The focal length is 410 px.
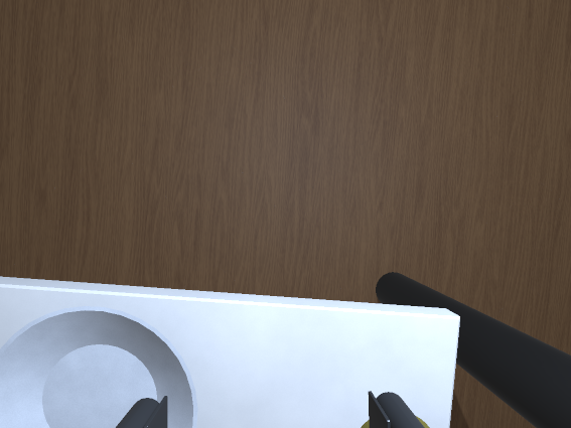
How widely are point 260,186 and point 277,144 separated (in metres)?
0.11

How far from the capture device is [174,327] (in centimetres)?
30.7

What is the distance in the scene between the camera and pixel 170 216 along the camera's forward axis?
1.02 m

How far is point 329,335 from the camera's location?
313mm

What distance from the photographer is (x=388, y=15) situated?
1.04 metres

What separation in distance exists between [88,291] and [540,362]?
466 millimetres

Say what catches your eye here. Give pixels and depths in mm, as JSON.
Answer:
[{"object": "plate", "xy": [81, 388], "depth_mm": 300}]

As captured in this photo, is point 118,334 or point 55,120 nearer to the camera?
point 118,334

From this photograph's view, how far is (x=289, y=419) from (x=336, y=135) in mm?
814

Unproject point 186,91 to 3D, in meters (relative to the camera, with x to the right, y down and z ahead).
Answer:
(-0.243, -0.301, 1.013)

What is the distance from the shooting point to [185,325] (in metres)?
0.31

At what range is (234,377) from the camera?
31.0 centimetres

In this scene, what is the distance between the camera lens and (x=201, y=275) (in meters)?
1.02

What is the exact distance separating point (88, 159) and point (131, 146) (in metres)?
0.11

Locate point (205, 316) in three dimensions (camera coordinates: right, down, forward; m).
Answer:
(-0.060, 0.077, 0.308)

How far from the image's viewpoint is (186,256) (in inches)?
40.12
